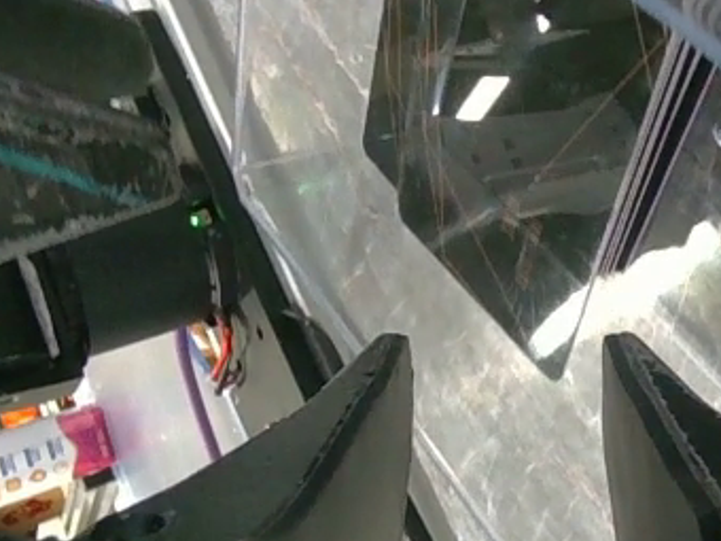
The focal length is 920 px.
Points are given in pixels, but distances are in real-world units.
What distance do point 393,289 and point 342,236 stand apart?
3.3 cm

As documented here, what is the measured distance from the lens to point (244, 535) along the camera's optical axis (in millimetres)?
74

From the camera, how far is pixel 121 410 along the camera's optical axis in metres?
0.69

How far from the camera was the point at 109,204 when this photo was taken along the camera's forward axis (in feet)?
0.47

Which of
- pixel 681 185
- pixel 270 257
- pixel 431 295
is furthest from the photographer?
pixel 270 257

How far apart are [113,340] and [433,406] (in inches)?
5.55

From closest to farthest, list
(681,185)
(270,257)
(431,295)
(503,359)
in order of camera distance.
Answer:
(681,185) < (503,359) < (431,295) < (270,257)

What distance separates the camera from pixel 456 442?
280mm

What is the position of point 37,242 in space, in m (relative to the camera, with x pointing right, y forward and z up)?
(-0.047, 0.144, 0.004)

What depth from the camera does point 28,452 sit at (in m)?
0.74

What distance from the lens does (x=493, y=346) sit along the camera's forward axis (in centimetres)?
24.7

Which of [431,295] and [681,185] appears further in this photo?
[431,295]

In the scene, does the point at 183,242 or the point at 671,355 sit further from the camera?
the point at 183,242

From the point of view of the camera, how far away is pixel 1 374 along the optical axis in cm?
32.9

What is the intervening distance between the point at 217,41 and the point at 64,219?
230 mm

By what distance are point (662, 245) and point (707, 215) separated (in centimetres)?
1.5

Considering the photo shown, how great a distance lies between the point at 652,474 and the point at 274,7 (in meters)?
0.25

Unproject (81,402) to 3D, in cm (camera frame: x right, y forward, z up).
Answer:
(-21.9, 78.8, -10.5)

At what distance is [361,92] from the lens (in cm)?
27.2

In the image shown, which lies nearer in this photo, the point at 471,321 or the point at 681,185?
the point at 681,185

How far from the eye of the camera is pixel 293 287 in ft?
1.18

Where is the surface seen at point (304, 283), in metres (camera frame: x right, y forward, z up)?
(-0.019, 0.349, -0.004)

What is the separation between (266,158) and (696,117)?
0.694 ft
